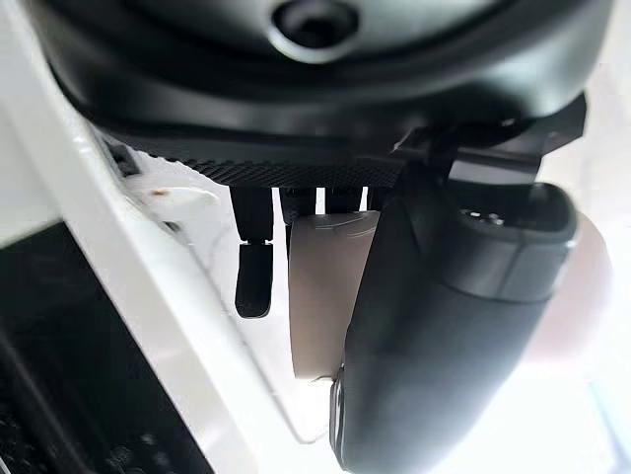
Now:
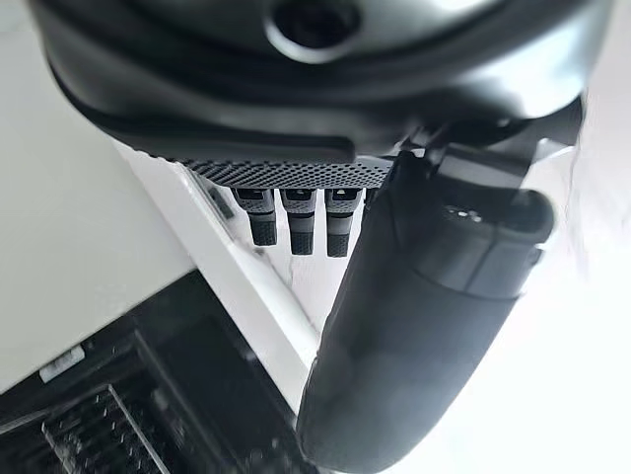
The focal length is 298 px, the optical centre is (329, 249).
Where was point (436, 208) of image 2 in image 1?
on the gripper
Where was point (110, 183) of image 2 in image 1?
out of view
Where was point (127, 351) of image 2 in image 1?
out of view
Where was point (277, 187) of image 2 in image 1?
on the gripper
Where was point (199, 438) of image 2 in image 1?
[44, 435]
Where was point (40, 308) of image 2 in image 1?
out of view
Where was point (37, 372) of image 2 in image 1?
out of view
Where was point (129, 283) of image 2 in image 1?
out of view
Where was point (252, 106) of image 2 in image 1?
on the gripper
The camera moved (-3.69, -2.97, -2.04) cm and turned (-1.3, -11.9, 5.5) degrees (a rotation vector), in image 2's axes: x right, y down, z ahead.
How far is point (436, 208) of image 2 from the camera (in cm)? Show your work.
In image 1: it moves with the camera, so can't triangulate
Estimated depth ≈ 5.5 cm
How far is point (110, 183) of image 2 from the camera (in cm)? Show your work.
In image 1: out of view, so can't triangulate
Estimated depth ≈ 35.5 cm
